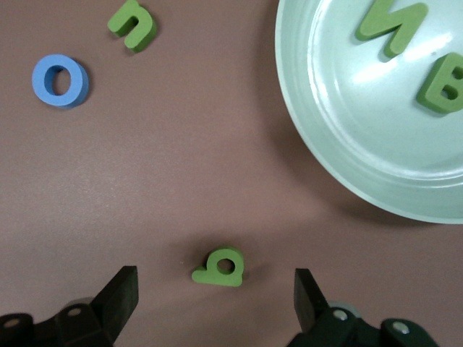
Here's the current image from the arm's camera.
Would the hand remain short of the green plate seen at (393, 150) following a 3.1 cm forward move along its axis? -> No.
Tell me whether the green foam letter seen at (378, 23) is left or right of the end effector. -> Right.
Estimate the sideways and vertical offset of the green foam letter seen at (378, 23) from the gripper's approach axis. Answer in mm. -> Right 95 mm; up 152 mm.
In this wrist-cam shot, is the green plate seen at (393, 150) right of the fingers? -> Yes.
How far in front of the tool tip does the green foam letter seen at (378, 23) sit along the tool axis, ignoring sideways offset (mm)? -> About 12 mm.
